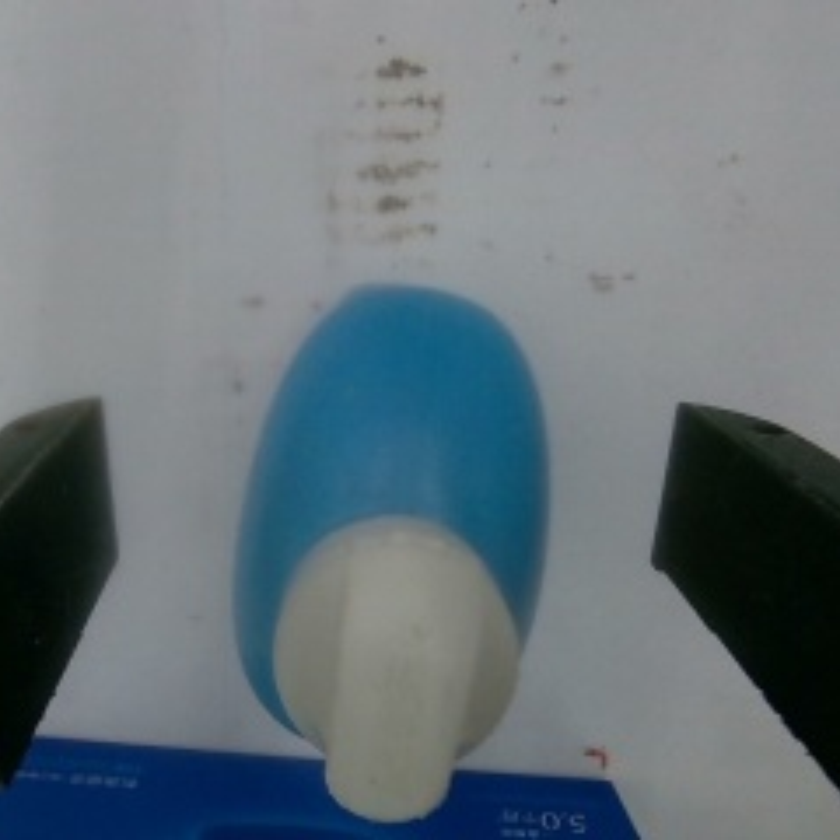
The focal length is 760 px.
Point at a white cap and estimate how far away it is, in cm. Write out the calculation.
Pixel: (397, 631)
Opposite edges: (334, 533), (450, 765)
Apparent size = √((450 − 334)² + (765 − 533)²) = 259 px
Actual size ≈ 3.3 cm
Depth = focal length × actual size ÷ apparent size = 760 × 3.3 ÷ 259 = 9.7 cm
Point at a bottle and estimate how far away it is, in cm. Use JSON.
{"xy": [397, 495], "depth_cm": 11.4}
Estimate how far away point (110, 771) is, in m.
0.297
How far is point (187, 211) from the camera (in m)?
0.275
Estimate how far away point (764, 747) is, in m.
0.300
